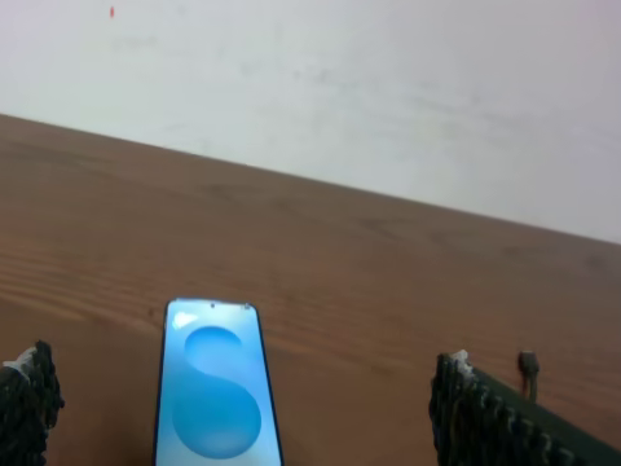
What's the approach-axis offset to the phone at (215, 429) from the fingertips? 106 mm.
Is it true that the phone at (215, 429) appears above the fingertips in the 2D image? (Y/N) N.
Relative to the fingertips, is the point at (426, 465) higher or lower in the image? Lower.
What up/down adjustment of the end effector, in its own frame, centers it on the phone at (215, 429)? Down by 146 mm.
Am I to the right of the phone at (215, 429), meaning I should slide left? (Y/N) Y.
